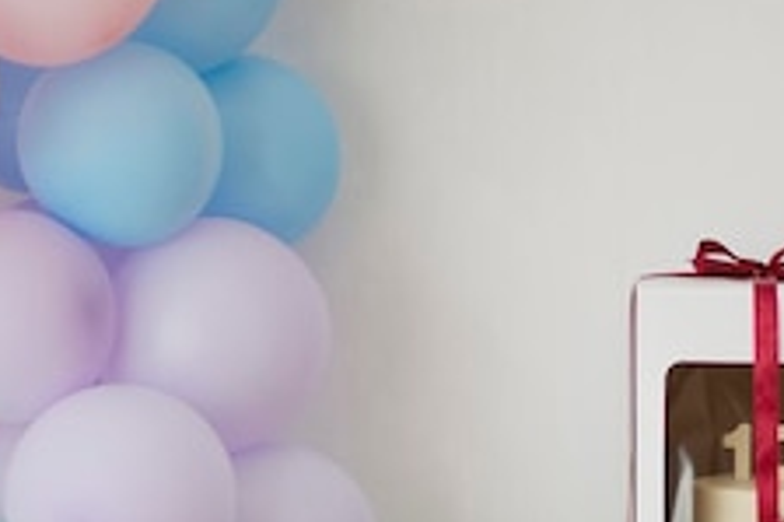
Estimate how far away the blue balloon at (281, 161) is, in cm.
233.0
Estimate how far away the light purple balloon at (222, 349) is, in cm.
219.5
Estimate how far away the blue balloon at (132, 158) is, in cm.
213.3
